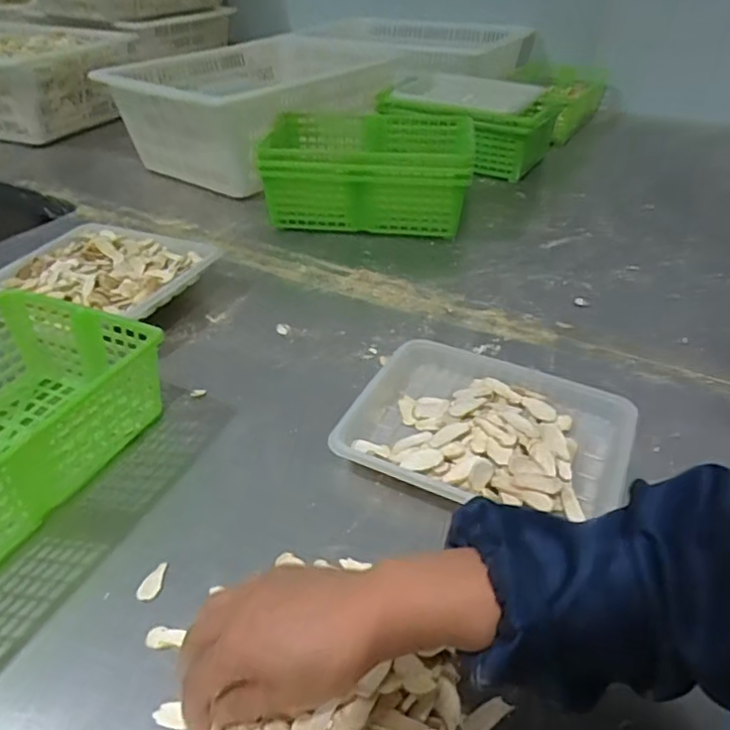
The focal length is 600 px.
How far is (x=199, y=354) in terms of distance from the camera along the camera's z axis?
29.65 inches

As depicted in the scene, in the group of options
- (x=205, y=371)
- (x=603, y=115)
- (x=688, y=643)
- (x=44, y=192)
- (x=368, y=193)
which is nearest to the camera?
(x=688, y=643)

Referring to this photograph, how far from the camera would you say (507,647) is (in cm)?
31.9

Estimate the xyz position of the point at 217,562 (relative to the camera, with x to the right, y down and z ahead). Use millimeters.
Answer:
(-123, 165, 498)

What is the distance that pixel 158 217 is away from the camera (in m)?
1.10

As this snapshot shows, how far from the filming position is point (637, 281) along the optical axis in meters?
0.88

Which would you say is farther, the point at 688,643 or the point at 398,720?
the point at 398,720

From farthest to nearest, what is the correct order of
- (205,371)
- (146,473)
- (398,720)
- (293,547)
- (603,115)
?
(603,115) → (205,371) → (146,473) → (293,547) → (398,720)

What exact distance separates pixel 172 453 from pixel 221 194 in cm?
73.1

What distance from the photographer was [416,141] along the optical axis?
1.14m

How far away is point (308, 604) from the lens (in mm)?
347

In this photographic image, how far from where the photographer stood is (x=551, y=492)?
52.7 cm

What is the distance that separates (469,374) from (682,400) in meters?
0.24

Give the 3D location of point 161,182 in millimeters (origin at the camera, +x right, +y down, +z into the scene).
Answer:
(-443, -395, 1296)

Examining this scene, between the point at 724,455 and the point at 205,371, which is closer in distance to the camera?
the point at 724,455

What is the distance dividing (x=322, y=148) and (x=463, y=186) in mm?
381

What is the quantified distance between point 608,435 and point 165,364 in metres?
0.51

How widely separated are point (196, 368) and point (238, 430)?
12.7 cm

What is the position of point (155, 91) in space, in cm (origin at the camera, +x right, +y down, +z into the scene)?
(-39.2, -51.0, 111.4)

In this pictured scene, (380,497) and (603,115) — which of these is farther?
(603,115)

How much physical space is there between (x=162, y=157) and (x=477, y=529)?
1153mm

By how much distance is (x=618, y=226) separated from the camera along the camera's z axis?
40.37 inches

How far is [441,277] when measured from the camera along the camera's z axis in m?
0.91
